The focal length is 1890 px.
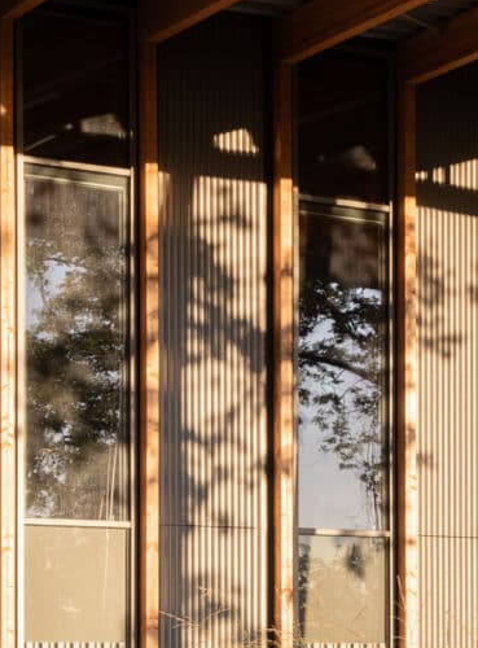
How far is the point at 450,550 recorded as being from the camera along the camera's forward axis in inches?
416

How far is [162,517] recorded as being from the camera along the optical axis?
970 centimetres

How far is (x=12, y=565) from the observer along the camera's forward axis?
9203 mm

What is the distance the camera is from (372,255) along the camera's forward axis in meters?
10.6

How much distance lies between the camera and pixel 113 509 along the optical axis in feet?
31.4

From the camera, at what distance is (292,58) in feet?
33.6

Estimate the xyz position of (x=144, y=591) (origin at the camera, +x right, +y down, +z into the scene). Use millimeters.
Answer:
(-479, 1353, 9522)

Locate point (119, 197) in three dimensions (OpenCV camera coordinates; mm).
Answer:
(-616, -651, 9843)

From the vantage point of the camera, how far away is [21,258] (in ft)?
31.1

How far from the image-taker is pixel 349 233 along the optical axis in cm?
1050

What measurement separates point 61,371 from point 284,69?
2.11m

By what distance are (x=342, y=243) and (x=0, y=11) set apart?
2301 millimetres

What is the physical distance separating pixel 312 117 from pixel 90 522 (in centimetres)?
261

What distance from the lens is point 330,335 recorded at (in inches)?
409

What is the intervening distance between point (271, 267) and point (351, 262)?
1.74ft

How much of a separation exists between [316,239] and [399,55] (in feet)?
3.96

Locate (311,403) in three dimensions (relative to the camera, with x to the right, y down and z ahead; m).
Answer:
(0.39, 0.43, 10.29)

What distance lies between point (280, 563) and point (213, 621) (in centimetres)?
47
